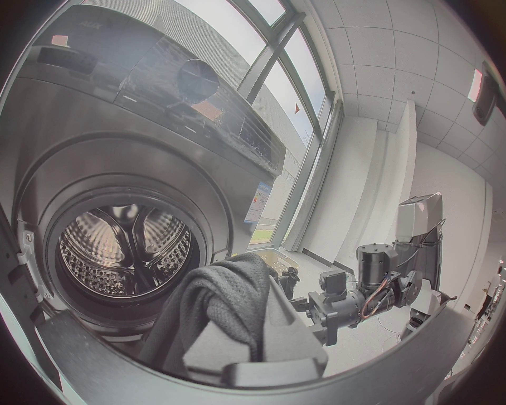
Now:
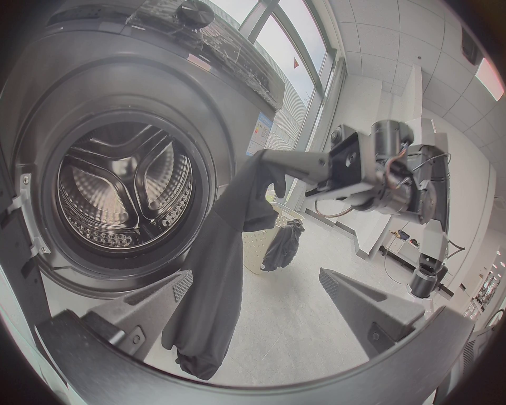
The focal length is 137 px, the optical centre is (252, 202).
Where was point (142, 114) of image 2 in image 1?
[141, 196]
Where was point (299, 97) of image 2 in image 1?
[299, 137]
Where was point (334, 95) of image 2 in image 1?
[332, 137]
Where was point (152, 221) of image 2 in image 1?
[147, 263]
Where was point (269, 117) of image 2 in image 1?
[269, 184]
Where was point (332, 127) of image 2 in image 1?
[330, 166]
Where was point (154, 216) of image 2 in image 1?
[149, 258]
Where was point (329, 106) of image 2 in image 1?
[327, 147]
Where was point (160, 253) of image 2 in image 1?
[154, 307]
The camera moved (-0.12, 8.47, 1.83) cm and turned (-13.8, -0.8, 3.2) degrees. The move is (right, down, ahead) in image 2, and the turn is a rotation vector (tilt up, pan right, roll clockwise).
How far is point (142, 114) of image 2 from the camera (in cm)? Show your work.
Match in image 1: (141, 196)
Lens distortion: too large to triangulate
Estimated depth ≈ 13.7 cm
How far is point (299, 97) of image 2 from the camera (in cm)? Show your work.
Match in image 1: (299, 137)
Lens distortion: too large to triangulate
Estimated depth ≈ 144.6 cm
